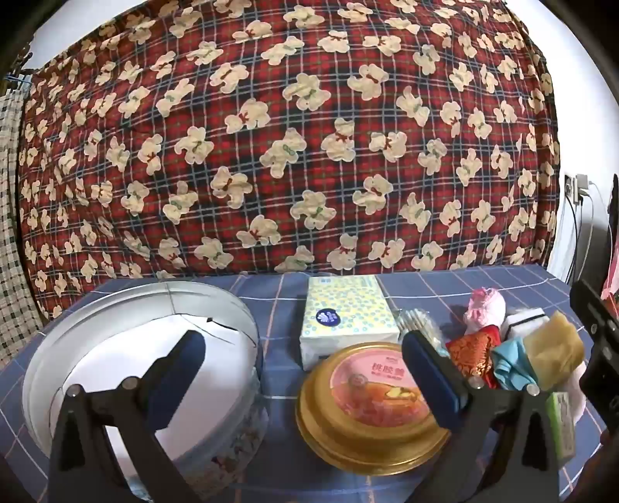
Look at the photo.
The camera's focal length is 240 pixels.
Question: Calculate the distance from the point at (x=165, y=349) to the point at (x=267, y=150).
A. 23.0 cm
B. 32.8 cm
Answer: B. 32.8 cm

Question: Tell me which of the point at (x=261, y=147) and the point at (x=202, y=394) sits nearer to the lens.
A. the point at (x=202, y=394)
B. the point at (x=261, y=147)
Answer: A. the point at (x=202, y=394)

Question: So which is further, the point at (x=165, y=349) or the point at (x=412, y=176)?
A. the point at (x=165, y=349)
B. the point at (x=412, y=176)
Answer: B. the point at (x=412, y=176)

Question: For this image, determine the depth of the point at (x=267, y=150).
A. 35.0 cm
B. 4.8 cm
C. 9.3 cm
D. 18.0 cm
Answer: A. 35.0 cm

